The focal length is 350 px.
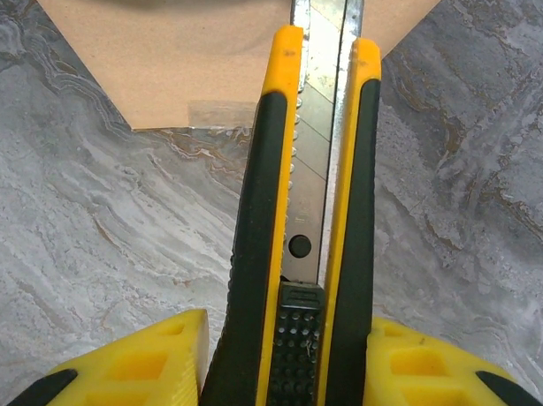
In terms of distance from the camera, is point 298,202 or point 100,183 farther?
point 100,183

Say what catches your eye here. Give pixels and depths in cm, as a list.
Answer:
- box [181, 60]: 15.8 cm
- yellow-and-black utility knife [304, 211]: 8.0 cm

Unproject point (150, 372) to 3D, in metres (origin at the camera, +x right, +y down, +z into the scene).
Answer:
(-0.024, 0.033, 0.067)

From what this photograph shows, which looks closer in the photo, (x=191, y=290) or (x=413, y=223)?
(x=191, y=290)

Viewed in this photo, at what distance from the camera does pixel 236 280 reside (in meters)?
0.071

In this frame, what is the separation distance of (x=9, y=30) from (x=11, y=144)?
79 millimetres

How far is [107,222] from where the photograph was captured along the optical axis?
228 millimetres

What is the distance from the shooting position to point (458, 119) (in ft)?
0.923

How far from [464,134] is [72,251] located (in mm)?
306

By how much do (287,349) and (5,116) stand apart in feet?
0.822

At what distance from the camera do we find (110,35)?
133mm

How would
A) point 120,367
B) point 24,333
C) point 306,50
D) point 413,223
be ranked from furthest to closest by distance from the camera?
1. point 413,223
2. point 24,333
3. point 306,50
4. point 120,367

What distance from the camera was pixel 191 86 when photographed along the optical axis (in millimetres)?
185

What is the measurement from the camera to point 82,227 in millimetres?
225

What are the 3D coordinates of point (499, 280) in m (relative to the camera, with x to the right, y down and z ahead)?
(0.180, 0.061, 0.272)

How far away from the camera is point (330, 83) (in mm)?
84

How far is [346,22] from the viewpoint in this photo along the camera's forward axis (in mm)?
86

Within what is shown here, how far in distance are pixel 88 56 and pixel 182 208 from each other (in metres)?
0.116
